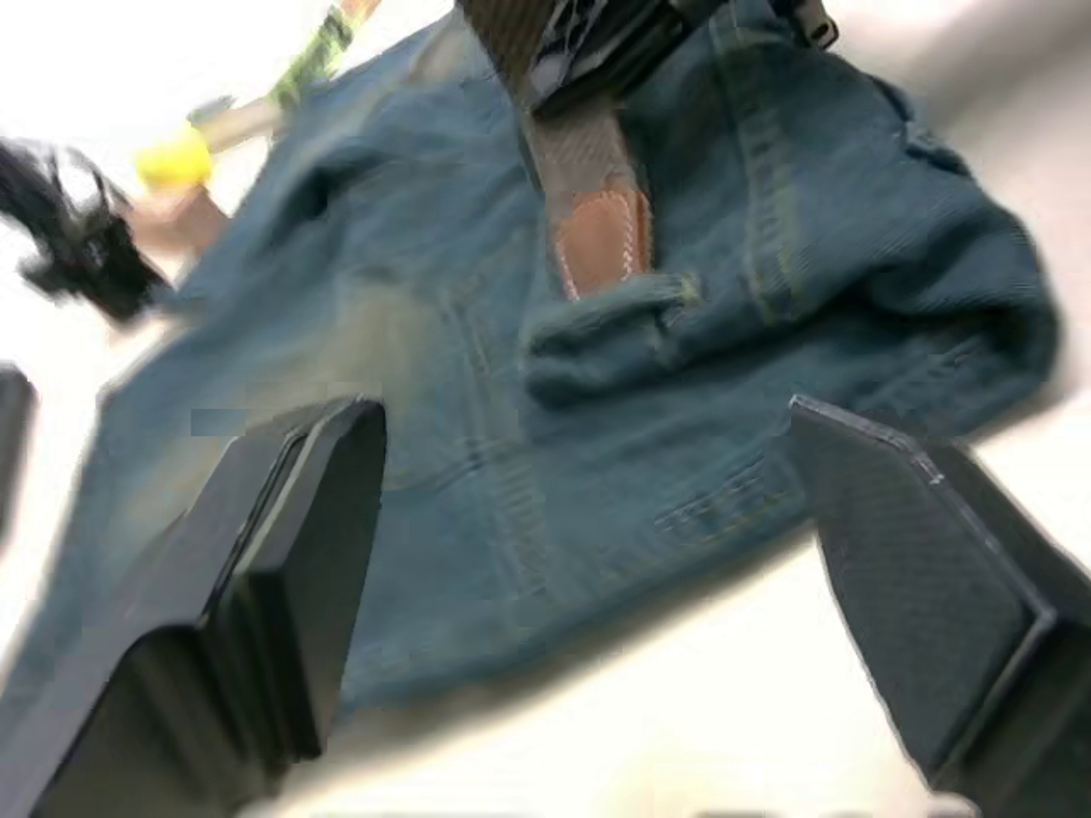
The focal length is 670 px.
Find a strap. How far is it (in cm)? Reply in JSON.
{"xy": [597, 203], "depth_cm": 21.5}
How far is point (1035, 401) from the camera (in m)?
0.13
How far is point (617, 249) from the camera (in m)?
0.20
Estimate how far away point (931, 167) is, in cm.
16.2
